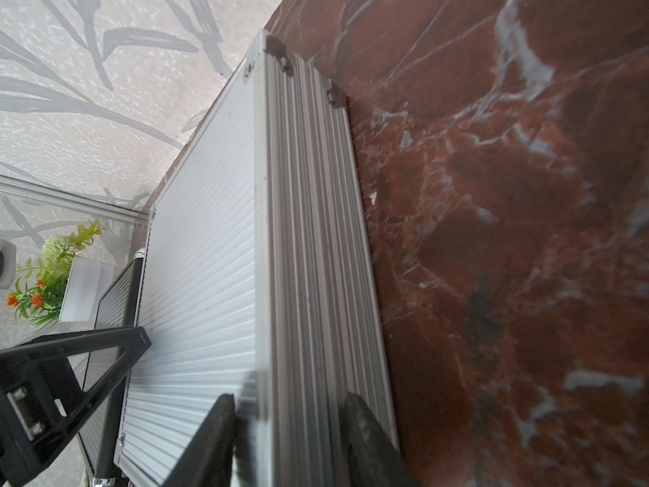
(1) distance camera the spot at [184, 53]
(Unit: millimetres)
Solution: 362
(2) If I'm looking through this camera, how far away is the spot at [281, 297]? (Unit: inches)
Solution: 3.7
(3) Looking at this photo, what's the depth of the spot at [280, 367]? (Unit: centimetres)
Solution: 8.5
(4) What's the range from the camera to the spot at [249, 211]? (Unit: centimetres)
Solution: 11.3
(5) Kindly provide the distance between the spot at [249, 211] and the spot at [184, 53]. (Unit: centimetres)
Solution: 37.3
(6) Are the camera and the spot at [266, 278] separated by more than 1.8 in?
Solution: yes
